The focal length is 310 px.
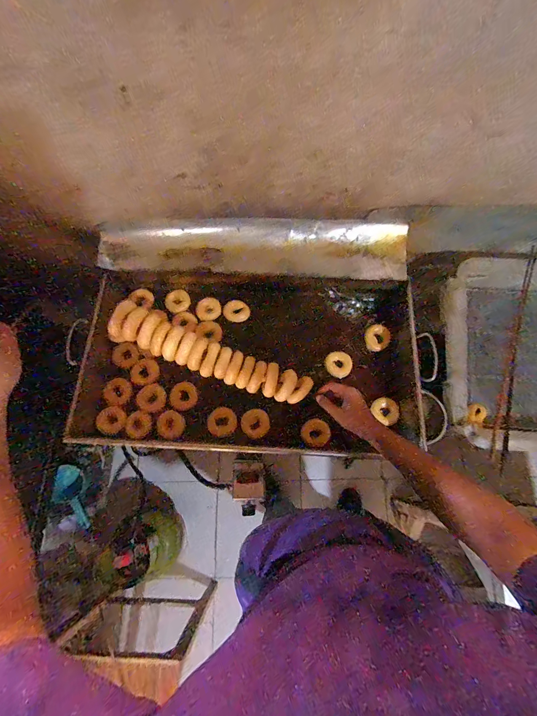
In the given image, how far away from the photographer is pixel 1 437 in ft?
1.433

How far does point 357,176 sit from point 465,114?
0.734ft

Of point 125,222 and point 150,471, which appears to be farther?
point 150,471

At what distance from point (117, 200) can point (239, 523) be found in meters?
1.399

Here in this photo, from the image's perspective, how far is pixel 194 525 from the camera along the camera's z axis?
4.707 ft

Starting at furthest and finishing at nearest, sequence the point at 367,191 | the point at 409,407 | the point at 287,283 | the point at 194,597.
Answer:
the point at 194,597
the point at 287,283
the point at 409,407
the point at 367,191

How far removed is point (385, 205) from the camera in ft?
2.529

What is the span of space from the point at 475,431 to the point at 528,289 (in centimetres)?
37.0

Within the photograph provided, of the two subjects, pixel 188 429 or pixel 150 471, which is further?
pixel 150 471

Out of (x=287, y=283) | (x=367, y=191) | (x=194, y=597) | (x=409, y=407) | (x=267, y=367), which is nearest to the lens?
(x=267, y=367)

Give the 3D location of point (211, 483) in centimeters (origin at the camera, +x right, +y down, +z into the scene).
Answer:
(-17.9, 39.1, 95.4)

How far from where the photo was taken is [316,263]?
88.0cm

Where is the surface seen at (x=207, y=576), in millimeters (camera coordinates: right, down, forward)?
(-273, 979, 1368)

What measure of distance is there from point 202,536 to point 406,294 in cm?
135.3

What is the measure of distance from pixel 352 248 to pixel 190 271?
0.473m

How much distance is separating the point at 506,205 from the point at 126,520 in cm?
149.8

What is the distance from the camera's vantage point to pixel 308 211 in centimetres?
79.6

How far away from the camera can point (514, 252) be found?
728mm

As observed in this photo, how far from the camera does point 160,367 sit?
34.32 inches

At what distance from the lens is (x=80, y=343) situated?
815mm

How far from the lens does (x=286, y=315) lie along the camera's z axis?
944 millimetres

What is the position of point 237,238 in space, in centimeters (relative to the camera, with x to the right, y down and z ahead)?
(-8.5, -33.4, 85.2)
